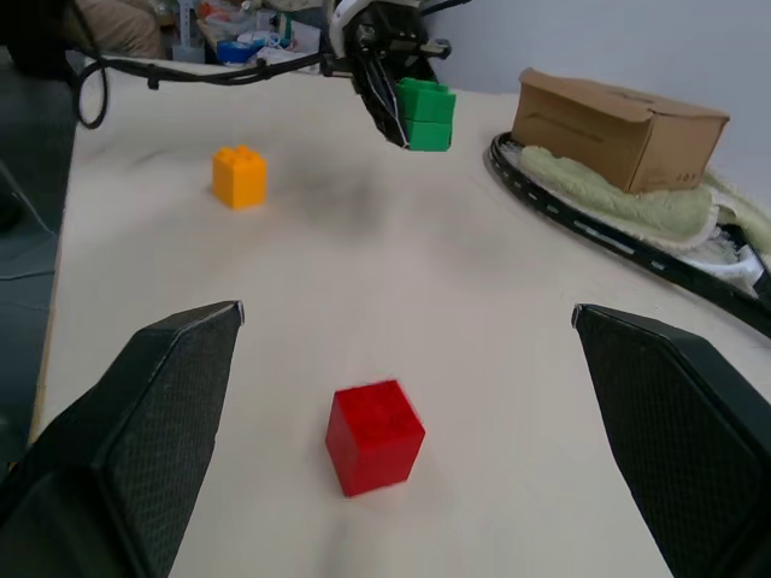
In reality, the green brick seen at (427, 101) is 36 millimetres wide.
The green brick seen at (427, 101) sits 306 millimetres from the camera.
